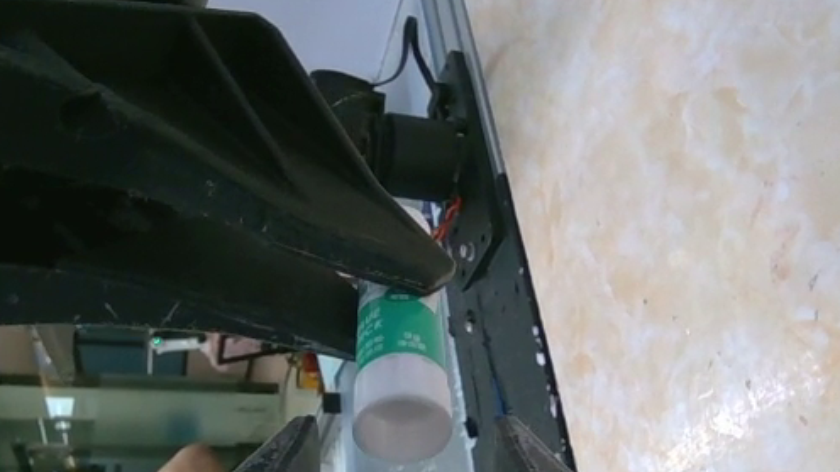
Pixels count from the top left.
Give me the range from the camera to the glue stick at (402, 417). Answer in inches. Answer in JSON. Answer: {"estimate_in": 5.4}
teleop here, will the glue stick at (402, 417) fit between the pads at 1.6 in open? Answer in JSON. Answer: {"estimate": true}
